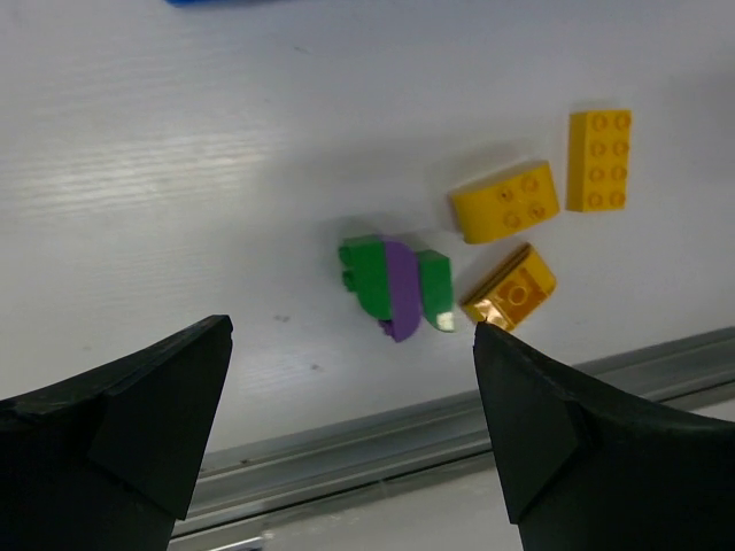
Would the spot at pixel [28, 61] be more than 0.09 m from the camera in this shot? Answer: yes
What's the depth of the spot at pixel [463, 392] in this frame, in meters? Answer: 0.327 m
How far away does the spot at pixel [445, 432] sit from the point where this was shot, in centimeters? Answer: 33.4 cm
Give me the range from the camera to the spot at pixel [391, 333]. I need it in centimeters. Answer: 27.7 cm
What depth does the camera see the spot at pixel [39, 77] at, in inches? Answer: 9.3 in
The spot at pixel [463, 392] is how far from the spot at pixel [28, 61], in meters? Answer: 0.329 m
